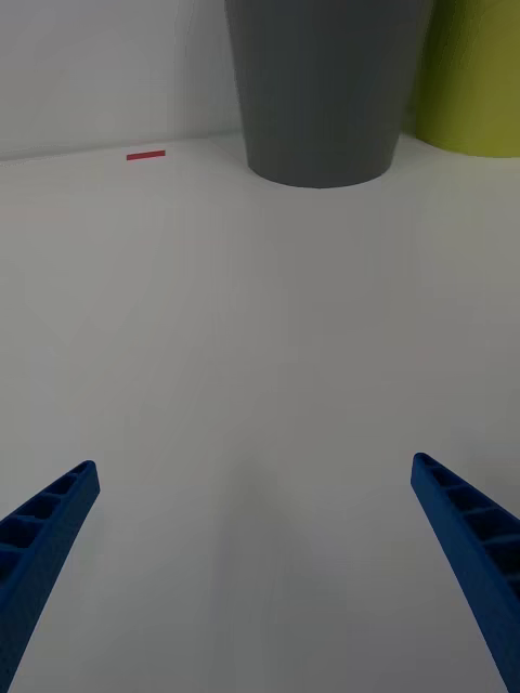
For this photo, is the surface at 467,259 or the surface at 380,428 closer to the camera? Format: JSON
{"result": "surface at 380,428"}
Determine the distance from the surface at 373,323 to the surface at 30,119. (Unit: inches) A rough figure will do. Format: JSON
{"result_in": 19}
Give me the depth of the surface at 180,658. (Unit: inches) A rough figure will do. Format: JSON
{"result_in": 6}
Estimate the distance from the camera to the surface at 80,625. (Unit: inches) A rough figure will do. Format: JSON
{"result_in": 6}
Now determine: the surface at 366,276 or the surface at 30,119, which is farther from the camera? Format: JSON
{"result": "surface at 30,119"}
How far away from the viewer does the surface at 373,323 sit (inches)? A rough figure will do. Format: JSON
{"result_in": 10}
If you stretched a string from the surface at 180,658 straight to the surface at 366,276, how long would it be (inches)? A rough figure will do. Format: JSON
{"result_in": 10}
